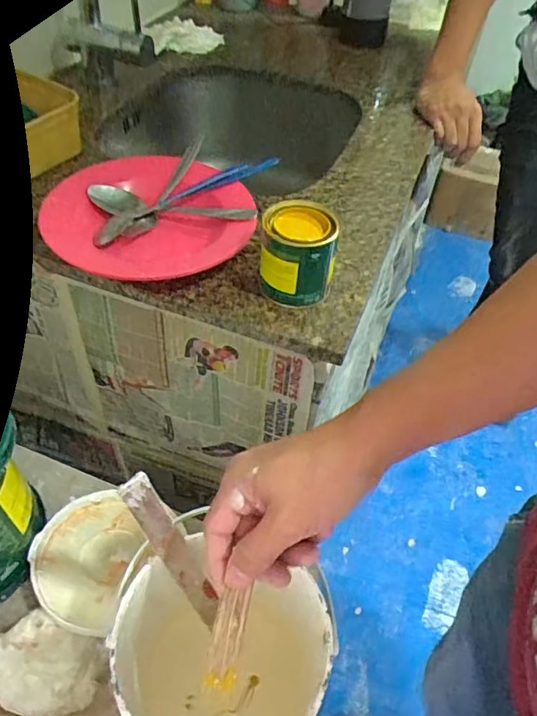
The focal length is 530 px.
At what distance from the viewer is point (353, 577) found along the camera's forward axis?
125.4 centimetres

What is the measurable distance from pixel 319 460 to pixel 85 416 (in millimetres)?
578

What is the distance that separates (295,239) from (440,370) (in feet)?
0.604

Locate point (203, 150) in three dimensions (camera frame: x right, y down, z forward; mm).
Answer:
(-126, -400, 1016)

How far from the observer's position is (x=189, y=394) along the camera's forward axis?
668mm

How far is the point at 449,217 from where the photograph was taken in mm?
2322

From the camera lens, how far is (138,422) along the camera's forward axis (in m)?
0.771

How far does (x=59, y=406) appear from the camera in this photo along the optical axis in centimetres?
83.7

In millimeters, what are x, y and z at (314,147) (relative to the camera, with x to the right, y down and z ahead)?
(83, -380, 956)

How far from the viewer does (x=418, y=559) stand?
1314 millimetres

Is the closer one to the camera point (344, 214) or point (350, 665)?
point (344, 214)

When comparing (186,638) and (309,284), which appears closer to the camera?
(309,284)

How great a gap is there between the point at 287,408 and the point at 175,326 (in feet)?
0.513

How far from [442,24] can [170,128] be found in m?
0.693

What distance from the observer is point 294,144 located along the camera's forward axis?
96.3cm

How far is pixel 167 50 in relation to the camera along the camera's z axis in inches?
37.98

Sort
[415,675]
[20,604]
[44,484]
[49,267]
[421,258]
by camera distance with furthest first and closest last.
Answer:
[421,258] → [415,675] → [44,484] → [20,604] → [49,267]

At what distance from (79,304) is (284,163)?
1.865 ft

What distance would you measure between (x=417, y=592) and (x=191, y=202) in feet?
3.576

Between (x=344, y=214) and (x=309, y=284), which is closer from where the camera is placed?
(x=309, y=284)

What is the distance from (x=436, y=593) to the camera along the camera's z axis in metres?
1.264

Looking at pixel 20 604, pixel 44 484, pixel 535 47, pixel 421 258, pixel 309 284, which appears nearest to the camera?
pixel 309 284

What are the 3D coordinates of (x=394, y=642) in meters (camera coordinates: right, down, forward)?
(0.284, 0.640, 1.188)
